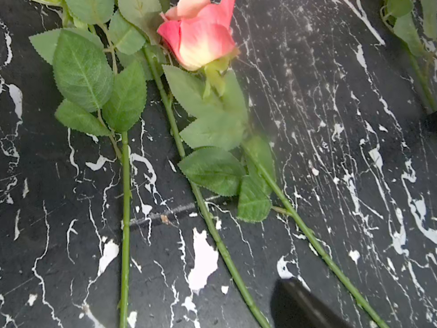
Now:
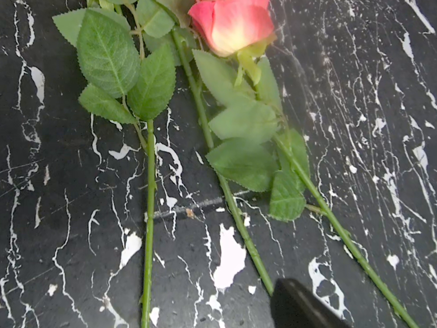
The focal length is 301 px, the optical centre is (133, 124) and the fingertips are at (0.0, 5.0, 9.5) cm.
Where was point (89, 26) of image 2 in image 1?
[64, 45]
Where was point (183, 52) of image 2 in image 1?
[155, 67]
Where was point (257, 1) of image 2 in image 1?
[219, 20]
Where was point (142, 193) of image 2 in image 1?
[118, 202]
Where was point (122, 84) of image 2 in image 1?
[97, 99]
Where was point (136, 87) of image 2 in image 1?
[110, 101]
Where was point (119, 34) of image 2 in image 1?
[93, 52]
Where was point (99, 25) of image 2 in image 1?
[73, 44]
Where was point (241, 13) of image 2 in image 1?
[205, 31]
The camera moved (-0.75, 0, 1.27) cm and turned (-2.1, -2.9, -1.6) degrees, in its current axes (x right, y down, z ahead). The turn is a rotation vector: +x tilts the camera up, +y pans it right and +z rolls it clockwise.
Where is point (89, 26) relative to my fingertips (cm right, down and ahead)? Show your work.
In image 1: (64, 45)
Lens distortion: small
Corrected for the turn = (64, 45) rotated by (2.1, 2.9, 1.6) degrees = (82, 32)
Shift in x = 82 - 89 = -7 px, too small to triangulate
Estimated depth: about 21.4 cm
Right of the camera: about -3.1 cm
Down from the camera: about -6.5 cm
Offset = (right, down, depth) - fingertips = (-3.1, -6.5, 21.4) - (0.0, 5.0, 9.5) = (-3.1, -11.5, 11.9) cm
Between the fingers? no
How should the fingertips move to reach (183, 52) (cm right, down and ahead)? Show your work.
In image 1: (155, 67)
Lens distortion: small
Corrected for the turn = (155, 67) rotated by (2.1, 2.9, 1.6) degrees = (172, 56)
Shift in x = 172 - 183 = -11 px
Pixels from centre = 172 - 133 = 39 px
Depth = (focal length * move right - pixels from centre * move ahead) / shift = (301 * (-0.75) - 39 * 1.27) / (-11) = (-225.75 - 49.53) / (-11) = -275.28 / (-11) = 25.0 cm
Right of the camera: about 4.2 cm
Down from the camera: about -5.6 cm
Offset = (right, down, depth) - fingertips = (4.2, -5.6, 25.0) - (0.0, 5.0, 9.5) = (4.2, -10.6, 15.5) cm
Between the fingers? no
